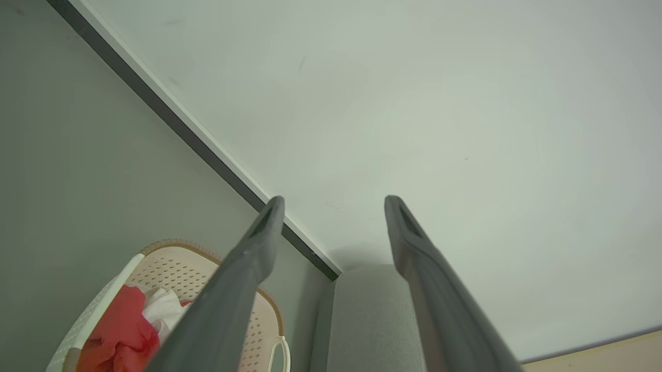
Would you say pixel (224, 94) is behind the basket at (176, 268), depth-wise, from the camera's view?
yep
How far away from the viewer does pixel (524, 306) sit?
105 centimetres
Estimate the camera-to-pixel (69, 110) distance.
44 centimetres
